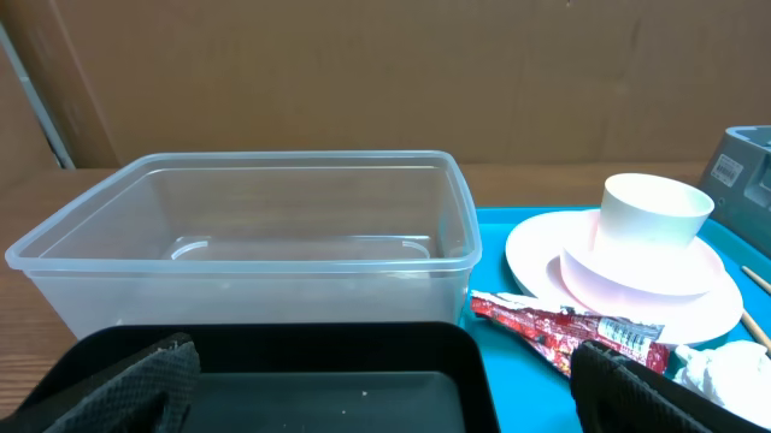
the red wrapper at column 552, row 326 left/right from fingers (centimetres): right 12.0
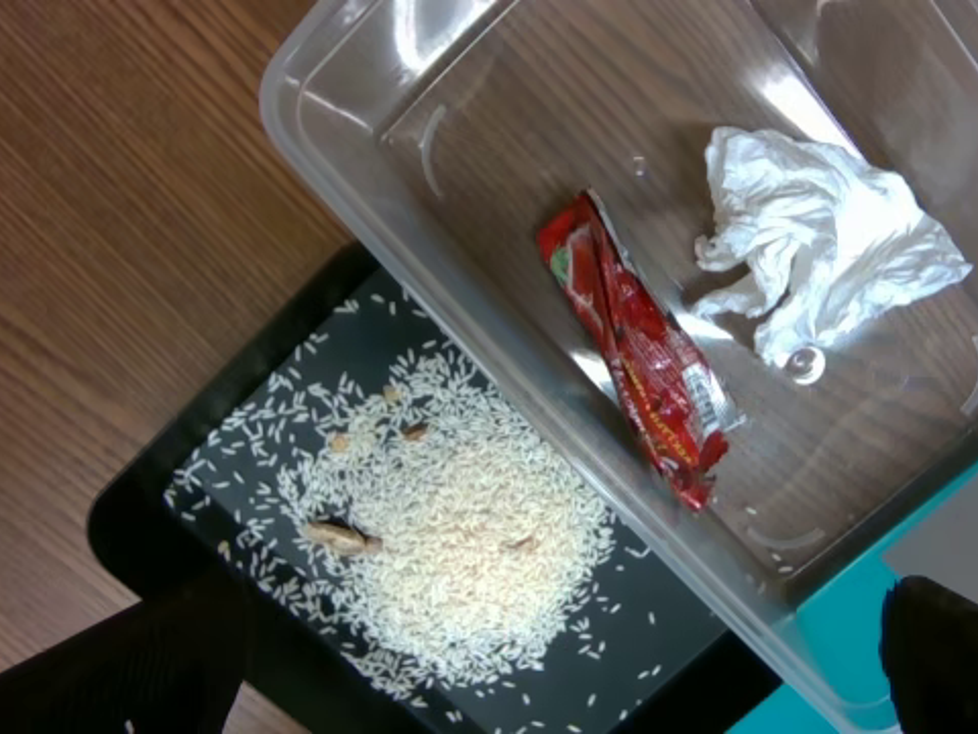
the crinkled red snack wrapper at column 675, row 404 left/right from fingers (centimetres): right 4.5
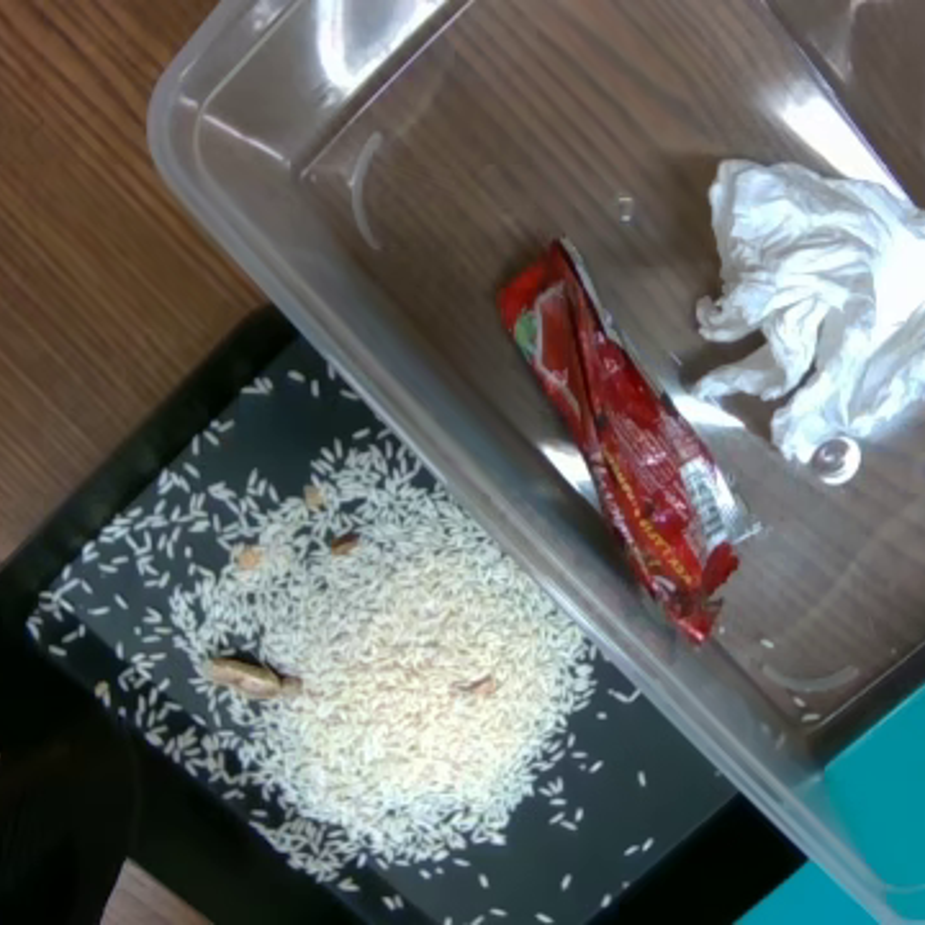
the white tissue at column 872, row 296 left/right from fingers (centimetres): right 9.8
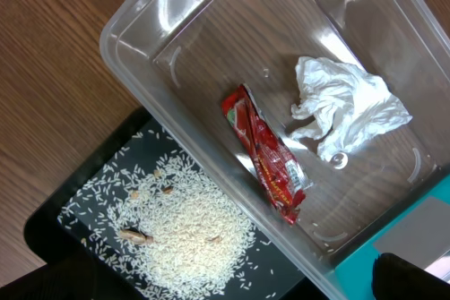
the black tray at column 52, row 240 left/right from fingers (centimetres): left 18.8
